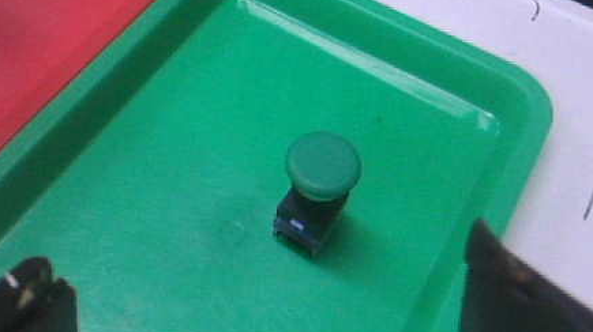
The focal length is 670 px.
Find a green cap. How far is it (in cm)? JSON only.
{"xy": [323, 163], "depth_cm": 33.4}
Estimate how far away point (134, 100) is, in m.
0.438
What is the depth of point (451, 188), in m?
0.416
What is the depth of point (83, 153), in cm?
41.3
